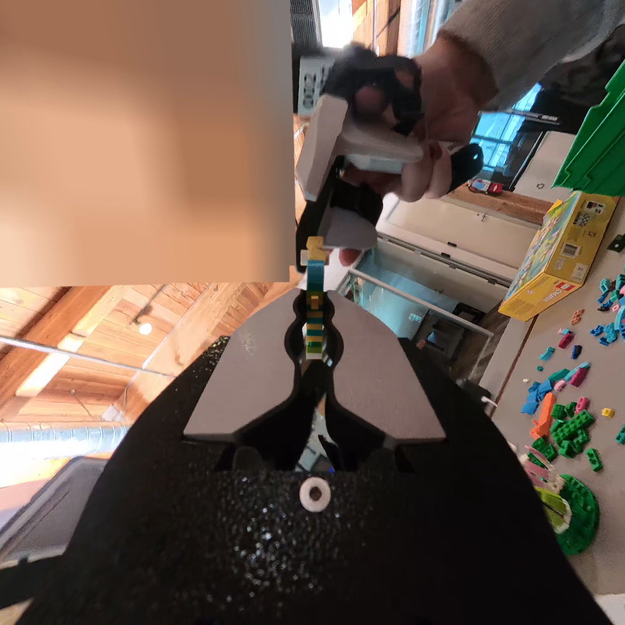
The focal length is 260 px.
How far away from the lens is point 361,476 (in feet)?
0.172

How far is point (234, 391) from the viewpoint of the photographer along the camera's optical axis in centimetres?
7.4

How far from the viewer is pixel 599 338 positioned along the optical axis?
1.093 ft

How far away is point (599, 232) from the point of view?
489mm

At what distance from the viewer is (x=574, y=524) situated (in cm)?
23.2

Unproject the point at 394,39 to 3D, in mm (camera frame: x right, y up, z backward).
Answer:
(1377, 4584, -4409)

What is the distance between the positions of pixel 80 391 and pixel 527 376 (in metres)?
3.622

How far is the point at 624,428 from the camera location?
24.2 cm

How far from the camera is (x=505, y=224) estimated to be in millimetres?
4512

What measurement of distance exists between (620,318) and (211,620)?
480 mm

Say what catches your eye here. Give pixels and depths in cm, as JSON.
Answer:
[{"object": "yellow lego box", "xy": [554, 257], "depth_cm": 48.8}, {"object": "round green plate build", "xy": [575, 517], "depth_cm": 23.4}]

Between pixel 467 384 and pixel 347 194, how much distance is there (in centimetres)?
58.0

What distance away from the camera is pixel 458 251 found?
4418 millimetres

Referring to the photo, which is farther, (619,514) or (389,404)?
(619,514)

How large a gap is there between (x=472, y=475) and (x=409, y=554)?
2.4 cm

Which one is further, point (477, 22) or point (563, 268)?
point (563, 268)

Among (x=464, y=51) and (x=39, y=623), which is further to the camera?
(x=464, y=51)

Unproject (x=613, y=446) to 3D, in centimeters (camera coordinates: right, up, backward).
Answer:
(28.2, -12.6, -24.6)
